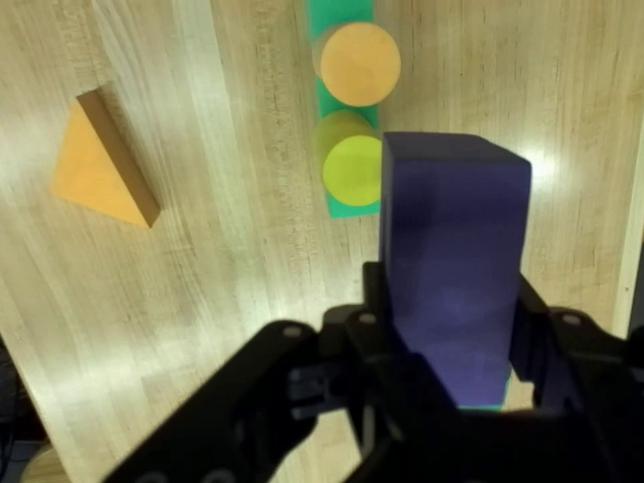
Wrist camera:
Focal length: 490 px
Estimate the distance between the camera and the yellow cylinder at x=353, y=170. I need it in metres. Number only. 0.251
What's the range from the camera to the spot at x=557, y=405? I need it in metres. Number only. 0.108
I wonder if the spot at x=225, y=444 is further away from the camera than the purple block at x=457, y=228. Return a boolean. false
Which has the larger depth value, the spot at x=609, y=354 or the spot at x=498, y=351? spot at x=498, y=351
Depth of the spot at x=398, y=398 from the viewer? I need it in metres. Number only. 0.088
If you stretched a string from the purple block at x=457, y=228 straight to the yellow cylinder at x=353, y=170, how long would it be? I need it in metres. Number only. 0.121
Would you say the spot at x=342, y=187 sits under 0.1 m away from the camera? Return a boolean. false
